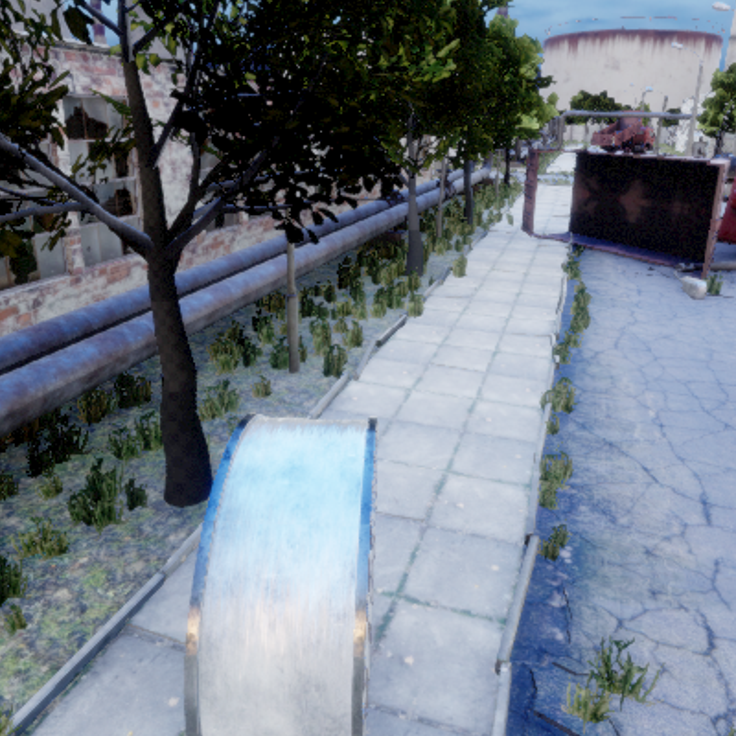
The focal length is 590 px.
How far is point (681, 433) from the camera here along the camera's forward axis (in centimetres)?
790

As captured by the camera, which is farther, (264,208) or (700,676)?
(264,208)

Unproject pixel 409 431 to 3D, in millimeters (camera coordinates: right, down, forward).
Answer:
(583, 801, 8039)

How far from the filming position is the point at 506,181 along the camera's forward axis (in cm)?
3360

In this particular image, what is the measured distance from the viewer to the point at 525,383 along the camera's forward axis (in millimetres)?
9363

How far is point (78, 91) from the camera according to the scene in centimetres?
1025

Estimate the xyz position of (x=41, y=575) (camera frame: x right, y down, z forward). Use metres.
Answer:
(-2.90, 1.80, 5.82)

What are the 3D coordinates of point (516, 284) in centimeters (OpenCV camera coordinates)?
(384, -220, 1476)

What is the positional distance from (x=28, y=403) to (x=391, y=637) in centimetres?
441

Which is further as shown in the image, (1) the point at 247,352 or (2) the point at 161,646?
(1) the point at 247,352

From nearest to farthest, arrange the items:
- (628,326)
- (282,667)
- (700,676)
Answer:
(282,667)
(700,676)
(628,326)

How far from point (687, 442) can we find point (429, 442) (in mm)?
3421

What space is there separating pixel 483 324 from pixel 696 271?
26.1ft

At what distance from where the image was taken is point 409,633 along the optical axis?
16.7 feet

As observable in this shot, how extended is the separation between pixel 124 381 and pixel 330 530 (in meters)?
6.14

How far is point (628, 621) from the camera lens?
5.13m

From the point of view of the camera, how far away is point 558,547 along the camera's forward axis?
18.8ft

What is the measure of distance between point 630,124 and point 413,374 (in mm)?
76704

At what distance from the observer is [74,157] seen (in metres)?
25.8

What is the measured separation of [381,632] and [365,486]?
2.21 meters

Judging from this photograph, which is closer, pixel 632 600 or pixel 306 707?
pixel 306 707

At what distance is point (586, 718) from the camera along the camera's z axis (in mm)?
4219

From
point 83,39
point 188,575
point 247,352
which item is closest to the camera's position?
point 83,39
